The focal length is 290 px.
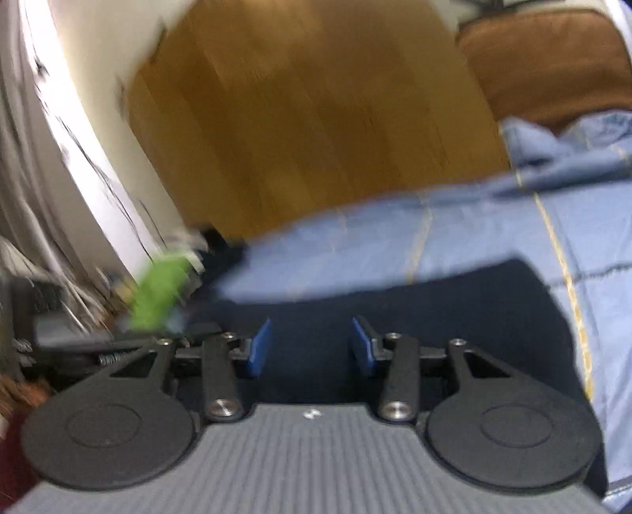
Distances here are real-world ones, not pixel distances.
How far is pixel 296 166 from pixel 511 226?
0.40 meters

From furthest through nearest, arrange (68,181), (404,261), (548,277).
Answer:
(68,181), (404,261), (548,277)

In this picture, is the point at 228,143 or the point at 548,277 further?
the point at 228,143

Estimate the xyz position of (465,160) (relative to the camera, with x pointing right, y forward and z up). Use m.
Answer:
(0.249, 0.402, 0.145)

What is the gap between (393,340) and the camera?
94 millimetres

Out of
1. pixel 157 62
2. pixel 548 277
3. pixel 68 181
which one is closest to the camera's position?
pixel 548 277

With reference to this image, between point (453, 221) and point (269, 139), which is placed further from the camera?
point (269, 139)

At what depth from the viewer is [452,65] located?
0.35m

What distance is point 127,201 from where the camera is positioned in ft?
2.67

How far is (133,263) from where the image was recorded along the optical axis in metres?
0.80

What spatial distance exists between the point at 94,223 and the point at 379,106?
83.6cm

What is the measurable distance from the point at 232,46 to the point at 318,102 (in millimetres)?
216

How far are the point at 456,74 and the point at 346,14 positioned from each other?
0.20 metres

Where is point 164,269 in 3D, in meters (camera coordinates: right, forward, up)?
(-0.291, 0.554, -0.034)

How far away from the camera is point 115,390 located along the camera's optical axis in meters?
0.05

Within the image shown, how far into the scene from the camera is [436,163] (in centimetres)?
43.4

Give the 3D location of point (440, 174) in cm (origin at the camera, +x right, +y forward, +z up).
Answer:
(21.8, 43.7, 12.8)

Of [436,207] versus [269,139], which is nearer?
[436,207]

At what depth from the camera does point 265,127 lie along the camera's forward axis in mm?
541

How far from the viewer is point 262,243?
671 millimetres

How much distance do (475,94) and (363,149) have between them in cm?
21.8

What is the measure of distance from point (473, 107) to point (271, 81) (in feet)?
1.17

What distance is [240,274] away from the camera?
568 mm
